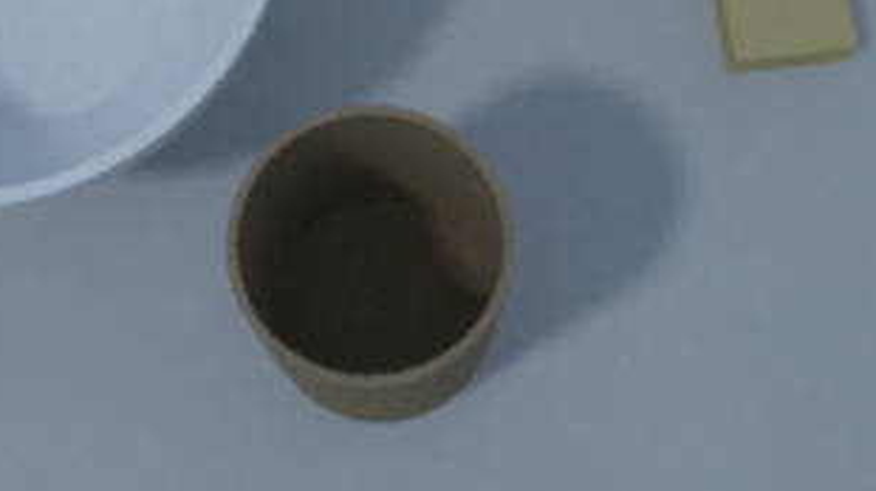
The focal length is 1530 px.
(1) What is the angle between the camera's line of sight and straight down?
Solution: 12 degrees.
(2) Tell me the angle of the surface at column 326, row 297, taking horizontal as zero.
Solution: 0 degrees.
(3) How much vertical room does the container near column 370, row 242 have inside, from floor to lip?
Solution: 84 mm.
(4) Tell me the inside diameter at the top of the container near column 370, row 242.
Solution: 64 mm.
